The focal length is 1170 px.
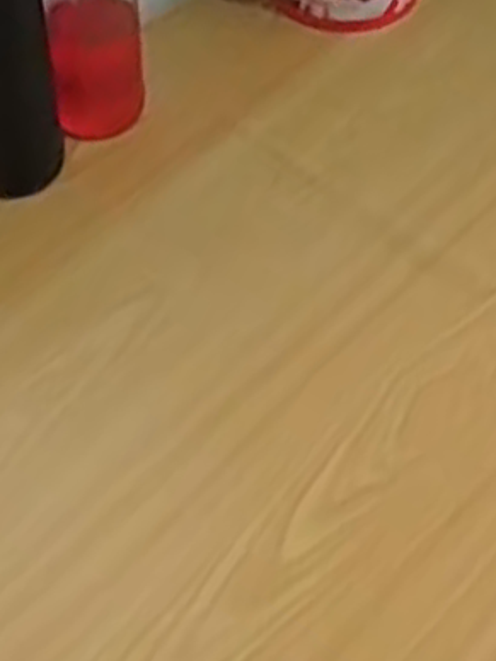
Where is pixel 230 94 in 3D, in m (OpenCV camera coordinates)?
(-0.010, -0.147, 0.719)

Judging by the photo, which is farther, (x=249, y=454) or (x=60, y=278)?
(x=60, y=278)

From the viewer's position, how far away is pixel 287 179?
27.15 inches

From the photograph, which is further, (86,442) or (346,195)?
(346,195)

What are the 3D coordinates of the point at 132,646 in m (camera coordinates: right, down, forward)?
(-0.052, 0.138, 0.529)

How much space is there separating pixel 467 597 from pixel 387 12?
0.385 metres

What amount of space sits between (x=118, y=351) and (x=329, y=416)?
11.5 cm

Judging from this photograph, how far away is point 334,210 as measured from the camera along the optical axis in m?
0.682

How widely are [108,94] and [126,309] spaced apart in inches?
5.56

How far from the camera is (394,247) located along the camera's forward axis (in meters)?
0.669

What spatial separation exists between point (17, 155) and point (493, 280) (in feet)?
0.910

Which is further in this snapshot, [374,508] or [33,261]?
[33,261]

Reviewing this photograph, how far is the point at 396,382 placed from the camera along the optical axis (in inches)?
24.37

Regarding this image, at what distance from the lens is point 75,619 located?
53.7 centimetres

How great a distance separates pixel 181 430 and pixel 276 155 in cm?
19.4

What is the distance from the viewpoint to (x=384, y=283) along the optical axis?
653 mm

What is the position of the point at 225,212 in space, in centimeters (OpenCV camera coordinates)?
(-1.3, -6.9, 67.6)

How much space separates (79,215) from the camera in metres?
0.677

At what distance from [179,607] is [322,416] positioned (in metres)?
0.124

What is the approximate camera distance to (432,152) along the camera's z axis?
0.710 m

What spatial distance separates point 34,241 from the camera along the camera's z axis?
2.184ft
